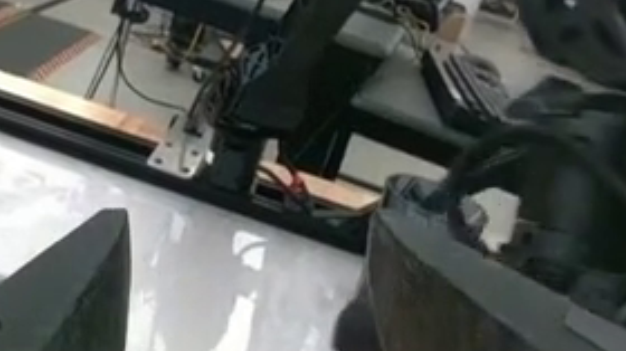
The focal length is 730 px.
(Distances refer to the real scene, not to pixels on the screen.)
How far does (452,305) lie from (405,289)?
0.47 inches

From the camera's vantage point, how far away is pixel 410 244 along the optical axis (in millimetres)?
96

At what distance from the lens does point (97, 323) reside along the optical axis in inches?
3.15

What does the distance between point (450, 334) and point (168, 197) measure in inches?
28.60

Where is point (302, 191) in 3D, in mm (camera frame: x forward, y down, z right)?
(831, 17, -15)

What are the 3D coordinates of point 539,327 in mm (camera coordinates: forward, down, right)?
(75, 14, 21)

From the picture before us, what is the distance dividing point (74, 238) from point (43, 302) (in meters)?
0.020

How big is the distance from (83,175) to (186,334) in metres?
0.266

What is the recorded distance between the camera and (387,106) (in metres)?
1.211

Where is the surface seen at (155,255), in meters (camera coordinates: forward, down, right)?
(0.668, 0.075, -0.148)

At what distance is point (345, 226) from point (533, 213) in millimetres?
456

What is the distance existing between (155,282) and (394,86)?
81.7cm

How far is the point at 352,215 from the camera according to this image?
33.06 inches

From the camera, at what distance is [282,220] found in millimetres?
803

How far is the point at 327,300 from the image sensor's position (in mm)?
717

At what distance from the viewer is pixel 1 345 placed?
0.062 meters

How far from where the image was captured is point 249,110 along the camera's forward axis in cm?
71.2

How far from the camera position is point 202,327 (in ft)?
1.968
